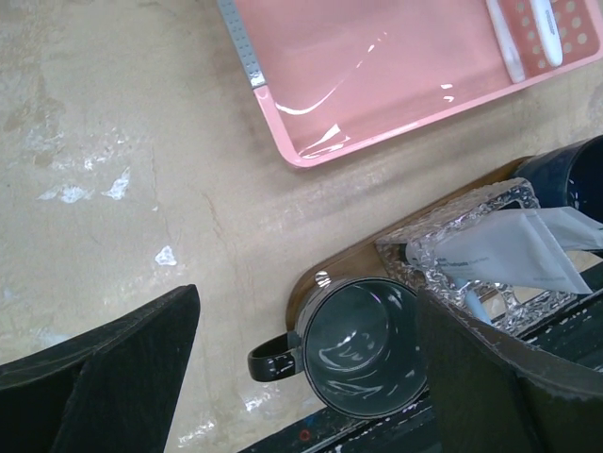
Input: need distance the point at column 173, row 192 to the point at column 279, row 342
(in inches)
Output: roughly 6 inches
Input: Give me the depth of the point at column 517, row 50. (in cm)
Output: roughly 40 centimeters
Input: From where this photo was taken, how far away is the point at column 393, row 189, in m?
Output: roughly 0.38 meters
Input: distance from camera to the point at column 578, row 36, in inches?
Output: roughly 13 inches
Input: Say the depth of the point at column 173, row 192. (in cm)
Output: roughly 36 centimeters
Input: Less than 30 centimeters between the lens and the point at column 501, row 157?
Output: no
